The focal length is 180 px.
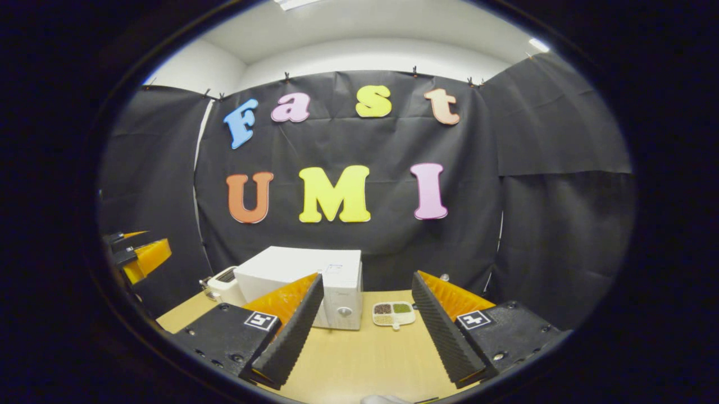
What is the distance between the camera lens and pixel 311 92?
31.74 inches

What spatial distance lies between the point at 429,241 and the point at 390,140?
613 mm

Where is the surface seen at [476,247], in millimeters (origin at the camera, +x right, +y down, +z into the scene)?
(635, 257, 831)

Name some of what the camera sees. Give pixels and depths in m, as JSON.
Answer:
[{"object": "food tray", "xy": [394, 313], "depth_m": 0.570}]

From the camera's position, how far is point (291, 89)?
0.794 meters

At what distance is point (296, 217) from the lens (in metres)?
0.866

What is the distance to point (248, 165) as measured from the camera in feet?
2.722

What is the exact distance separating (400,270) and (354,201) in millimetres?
473

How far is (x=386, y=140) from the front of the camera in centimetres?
84.6

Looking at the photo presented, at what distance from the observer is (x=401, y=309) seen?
593 mm

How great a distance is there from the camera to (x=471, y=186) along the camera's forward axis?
0.817 m

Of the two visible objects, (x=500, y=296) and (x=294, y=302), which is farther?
(x=500, y=296)

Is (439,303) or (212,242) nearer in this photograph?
(439,303)

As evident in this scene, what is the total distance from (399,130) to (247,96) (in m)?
1.018

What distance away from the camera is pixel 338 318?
1.532ft

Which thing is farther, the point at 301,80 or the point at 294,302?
the point at 301,80

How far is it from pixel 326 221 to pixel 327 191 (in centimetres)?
16.9

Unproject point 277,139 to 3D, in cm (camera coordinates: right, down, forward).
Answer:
(-45.2, -41.0, 82.0)
